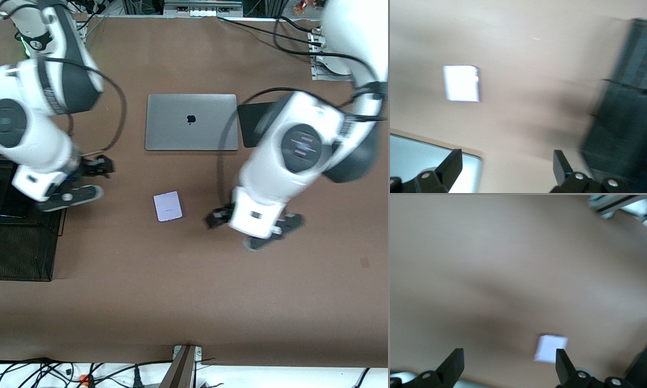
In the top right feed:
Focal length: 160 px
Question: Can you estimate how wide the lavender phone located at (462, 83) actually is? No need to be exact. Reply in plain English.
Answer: About 3 inches, judging by the image.

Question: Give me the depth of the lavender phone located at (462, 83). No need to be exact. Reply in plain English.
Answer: It's roughly 15 inches from the lens.

